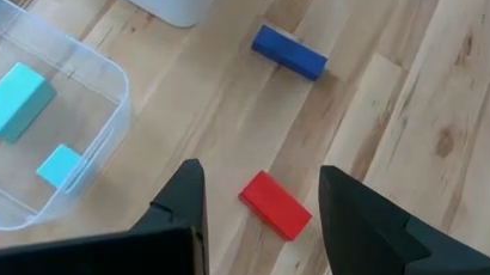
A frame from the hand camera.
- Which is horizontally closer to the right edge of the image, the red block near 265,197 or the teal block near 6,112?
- the red block
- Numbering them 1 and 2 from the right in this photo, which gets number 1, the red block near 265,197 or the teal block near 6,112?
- the red block
